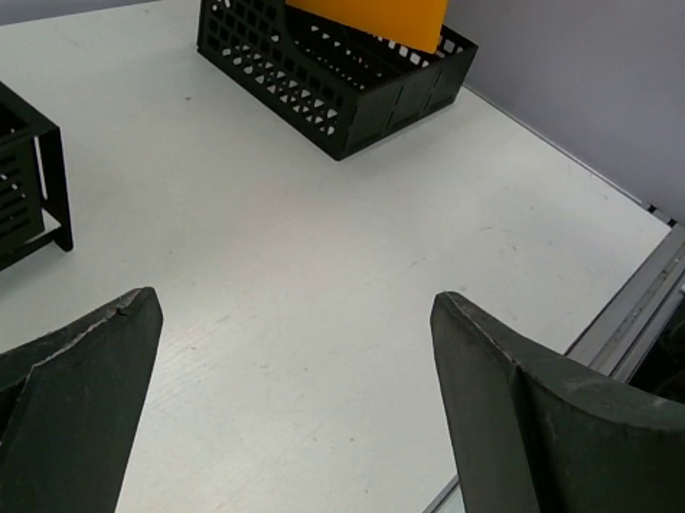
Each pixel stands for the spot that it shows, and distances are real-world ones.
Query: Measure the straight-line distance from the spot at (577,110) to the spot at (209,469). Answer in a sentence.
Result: They're about 70.3 centimeters apart.
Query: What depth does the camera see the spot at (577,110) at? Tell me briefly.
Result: Approximately 81.7 centimeters.
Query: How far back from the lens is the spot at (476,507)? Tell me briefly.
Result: 11.2 centimeters or so.
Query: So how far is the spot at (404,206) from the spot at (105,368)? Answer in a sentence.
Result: I'd say 52.4 centimeters.
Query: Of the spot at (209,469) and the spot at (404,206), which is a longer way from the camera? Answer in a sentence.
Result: The spot at (404,206) is more distant.
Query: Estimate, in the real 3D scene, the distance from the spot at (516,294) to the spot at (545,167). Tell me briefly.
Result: 24.7 centimeters or so.
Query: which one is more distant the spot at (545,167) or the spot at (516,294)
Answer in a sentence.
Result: I'd go with the spot at (545,167).
